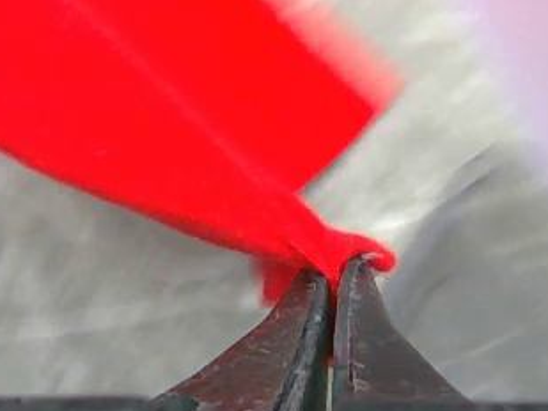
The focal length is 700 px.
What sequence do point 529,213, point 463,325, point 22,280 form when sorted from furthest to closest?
point 529,213
point 463,325
point 22,280

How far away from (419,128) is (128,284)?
0.821 ft

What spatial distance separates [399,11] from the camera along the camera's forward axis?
56.4 centimetres

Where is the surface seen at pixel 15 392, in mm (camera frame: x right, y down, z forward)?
(-155, 113, 444)

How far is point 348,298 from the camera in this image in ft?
0.388

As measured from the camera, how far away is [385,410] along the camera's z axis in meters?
0.034

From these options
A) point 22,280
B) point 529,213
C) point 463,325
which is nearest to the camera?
point 22,280

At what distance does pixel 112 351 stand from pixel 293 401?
40.2 cm

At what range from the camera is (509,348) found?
20.97 inches

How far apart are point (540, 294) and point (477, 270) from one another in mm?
60

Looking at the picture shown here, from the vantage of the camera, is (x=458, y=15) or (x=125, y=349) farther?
(x=458, y=15)

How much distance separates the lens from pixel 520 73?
0.555 meters

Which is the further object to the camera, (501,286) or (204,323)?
(501,286)

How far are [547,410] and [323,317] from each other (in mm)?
79

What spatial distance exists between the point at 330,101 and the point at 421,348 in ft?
0.646

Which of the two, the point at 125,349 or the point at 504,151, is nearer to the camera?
the point at 125,349

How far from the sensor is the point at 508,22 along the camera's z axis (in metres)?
0.543

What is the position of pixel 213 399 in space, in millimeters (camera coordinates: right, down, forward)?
(-6, 21, 79)

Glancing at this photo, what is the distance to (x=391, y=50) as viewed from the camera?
1.821 feet

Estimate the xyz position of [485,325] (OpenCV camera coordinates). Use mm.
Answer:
(164, 93, 531)

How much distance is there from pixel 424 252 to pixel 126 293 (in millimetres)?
220

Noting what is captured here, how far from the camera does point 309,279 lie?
0.431ft

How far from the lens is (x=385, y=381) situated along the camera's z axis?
0.083 m
